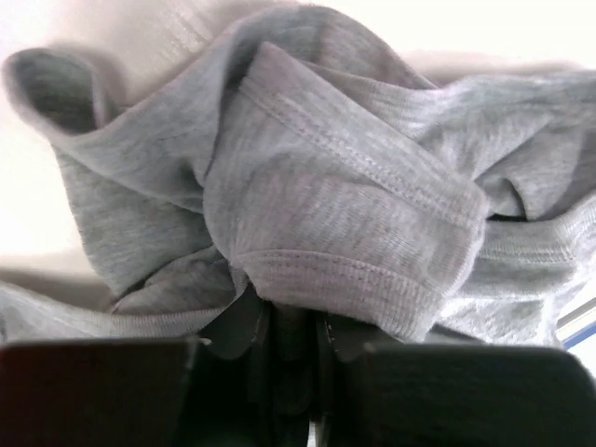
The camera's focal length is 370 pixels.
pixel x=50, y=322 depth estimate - 0.150 m
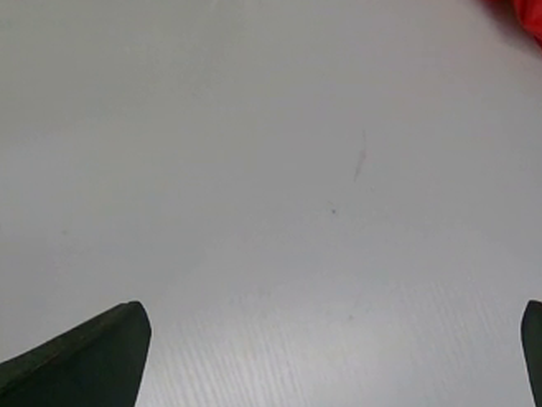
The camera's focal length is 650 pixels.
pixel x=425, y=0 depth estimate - 0.521 m
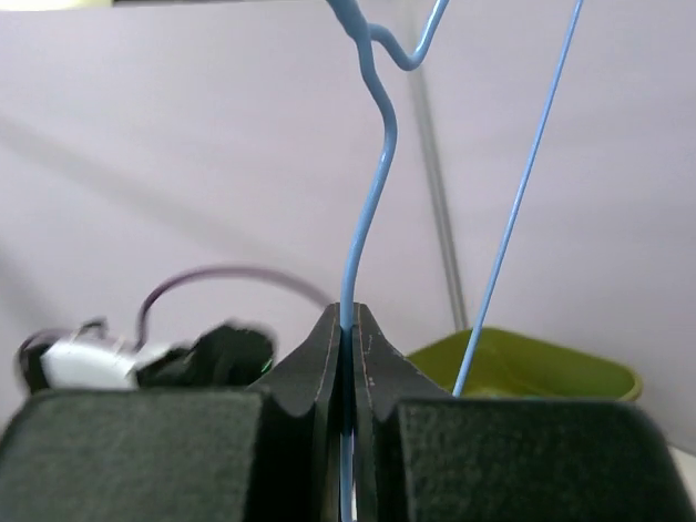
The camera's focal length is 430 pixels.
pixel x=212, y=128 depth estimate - 0.841 m
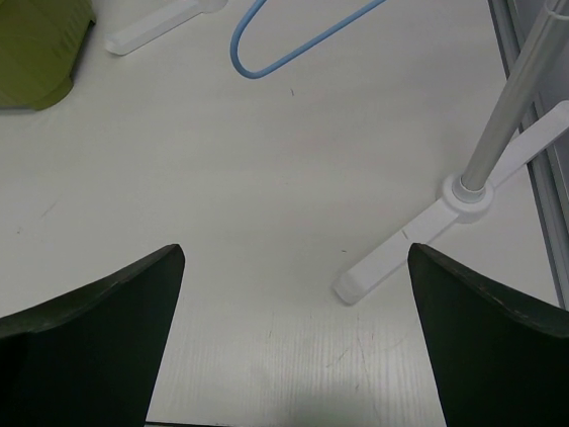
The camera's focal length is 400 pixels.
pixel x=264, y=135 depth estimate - 0.531 m
